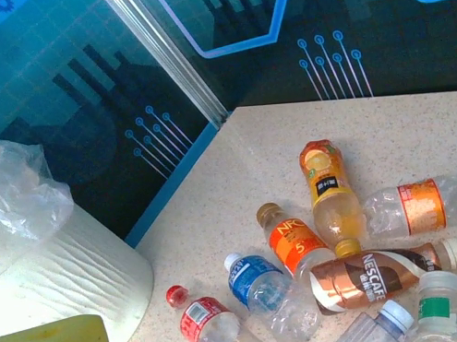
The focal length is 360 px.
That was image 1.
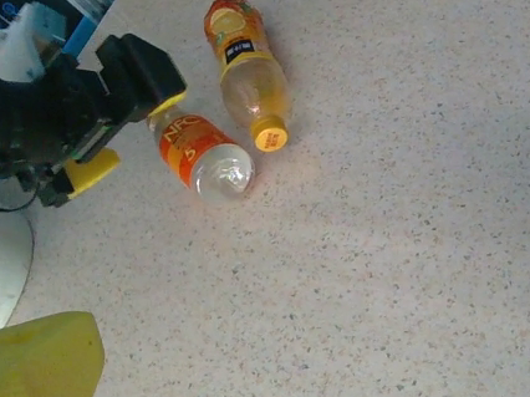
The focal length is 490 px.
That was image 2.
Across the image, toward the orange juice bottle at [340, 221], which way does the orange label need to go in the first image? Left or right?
left
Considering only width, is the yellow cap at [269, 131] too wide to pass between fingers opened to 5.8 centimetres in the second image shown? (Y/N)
N
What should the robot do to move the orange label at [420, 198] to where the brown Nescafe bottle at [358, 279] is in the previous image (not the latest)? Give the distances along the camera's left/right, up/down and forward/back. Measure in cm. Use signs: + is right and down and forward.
(-7.4, +8.4, -2.4)
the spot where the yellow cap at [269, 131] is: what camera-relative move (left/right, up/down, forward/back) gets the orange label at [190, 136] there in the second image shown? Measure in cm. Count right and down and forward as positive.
(+7.1, -0.4, -1.2)
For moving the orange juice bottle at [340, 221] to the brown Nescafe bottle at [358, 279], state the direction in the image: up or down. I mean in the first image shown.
down
